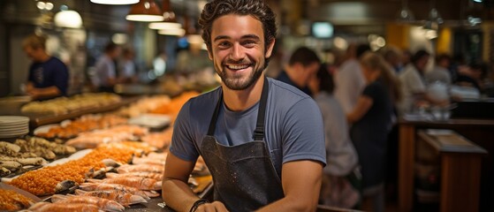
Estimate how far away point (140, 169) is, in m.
2.928
